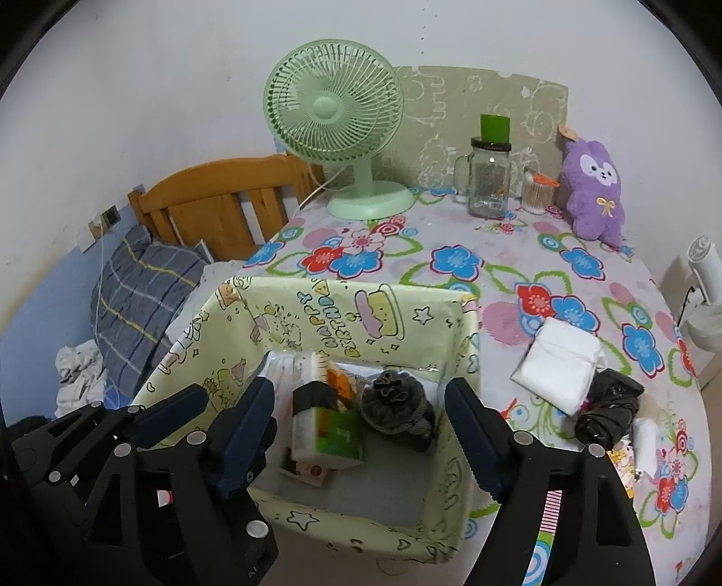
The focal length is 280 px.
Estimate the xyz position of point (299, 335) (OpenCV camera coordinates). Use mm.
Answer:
(-49, 22, 228)

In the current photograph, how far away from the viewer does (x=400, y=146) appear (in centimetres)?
53.0

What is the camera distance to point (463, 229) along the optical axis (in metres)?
0.421

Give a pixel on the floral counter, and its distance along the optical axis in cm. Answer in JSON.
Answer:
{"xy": [451, 266], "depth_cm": 35.0}

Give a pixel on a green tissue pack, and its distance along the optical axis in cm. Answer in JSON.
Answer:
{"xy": [334, 433], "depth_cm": 15.7}

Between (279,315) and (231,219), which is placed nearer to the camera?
(279,315)

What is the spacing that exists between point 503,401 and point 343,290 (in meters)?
0.164

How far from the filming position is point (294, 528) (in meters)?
0.082

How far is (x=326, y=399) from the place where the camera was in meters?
0.165

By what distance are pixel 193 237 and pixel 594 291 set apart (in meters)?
1.164

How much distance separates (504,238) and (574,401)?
0.953 feet

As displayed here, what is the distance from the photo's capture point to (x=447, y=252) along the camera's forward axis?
37.4 cm

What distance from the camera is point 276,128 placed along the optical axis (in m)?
0.367

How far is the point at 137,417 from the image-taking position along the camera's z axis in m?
0.093

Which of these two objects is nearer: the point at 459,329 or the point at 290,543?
the point at 290,543

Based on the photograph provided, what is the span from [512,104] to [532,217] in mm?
240

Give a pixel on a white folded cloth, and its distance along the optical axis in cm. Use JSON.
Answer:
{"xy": [560, 365], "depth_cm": 19.5}

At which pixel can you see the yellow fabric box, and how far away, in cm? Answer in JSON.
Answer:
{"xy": [289, 311], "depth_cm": 21.3}

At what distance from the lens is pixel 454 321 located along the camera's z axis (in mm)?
178

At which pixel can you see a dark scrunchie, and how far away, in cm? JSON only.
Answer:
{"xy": [397, 406], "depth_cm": 15.6}

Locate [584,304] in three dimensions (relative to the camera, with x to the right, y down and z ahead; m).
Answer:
(0.285, -0.005, 0.266)

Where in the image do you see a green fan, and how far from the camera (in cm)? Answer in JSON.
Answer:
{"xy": [334, 117], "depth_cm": 32.3}

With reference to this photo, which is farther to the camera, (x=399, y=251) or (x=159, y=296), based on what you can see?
(x=159, y=296)
